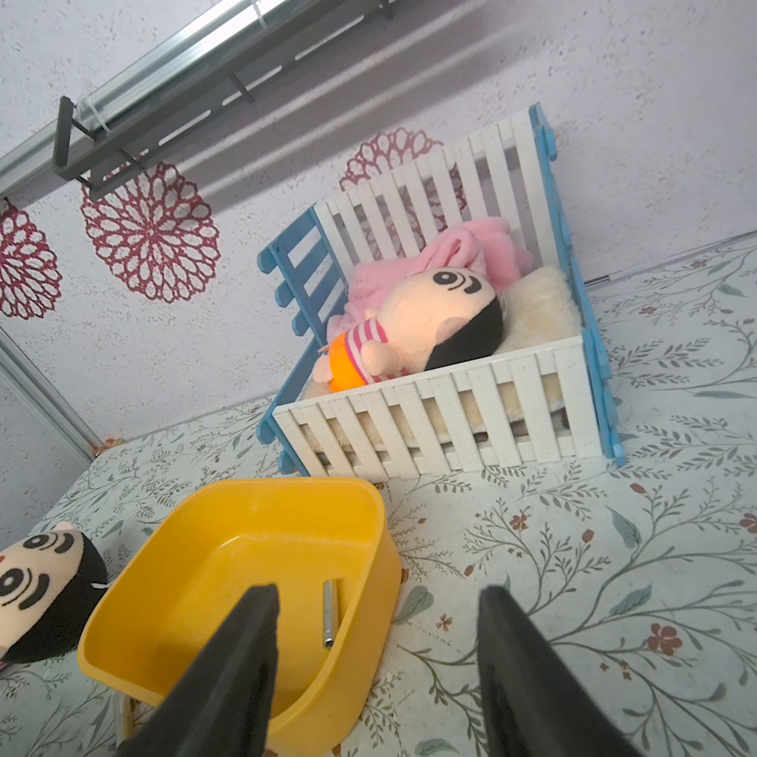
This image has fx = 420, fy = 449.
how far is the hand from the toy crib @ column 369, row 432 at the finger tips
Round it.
Approximately 29 centimetres
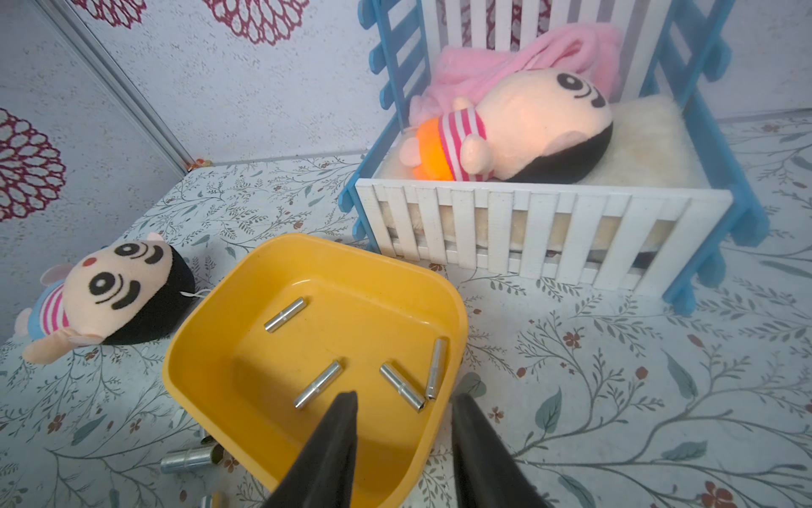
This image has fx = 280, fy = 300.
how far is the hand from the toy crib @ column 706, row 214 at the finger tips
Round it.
Approximately 23 centimetres
